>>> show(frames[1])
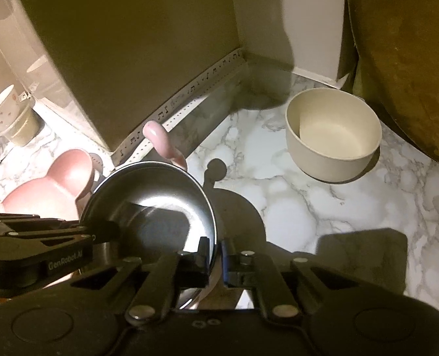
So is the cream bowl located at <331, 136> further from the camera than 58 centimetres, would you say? No.
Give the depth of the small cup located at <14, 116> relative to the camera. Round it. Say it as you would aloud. Thirty-seven centimetres.
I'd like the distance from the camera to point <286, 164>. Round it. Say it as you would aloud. Twenty-eight centimetres.
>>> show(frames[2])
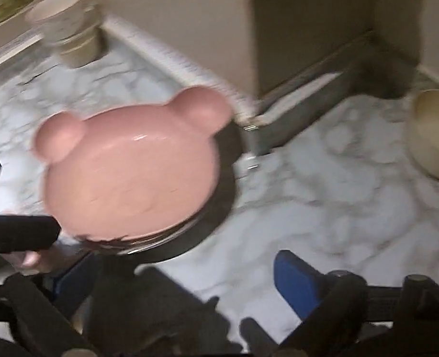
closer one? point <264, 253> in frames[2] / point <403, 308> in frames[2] Point <403, 308> in frames[2].
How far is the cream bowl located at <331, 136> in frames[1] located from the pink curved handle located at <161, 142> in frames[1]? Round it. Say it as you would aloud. Twenty-two centimetres.
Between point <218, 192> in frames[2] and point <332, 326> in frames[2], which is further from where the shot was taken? Point <218, 192> in frames[2].
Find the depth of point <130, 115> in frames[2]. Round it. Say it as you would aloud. Forty centimetres.
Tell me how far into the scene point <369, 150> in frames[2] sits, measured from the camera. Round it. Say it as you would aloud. Forty-two centimetres.
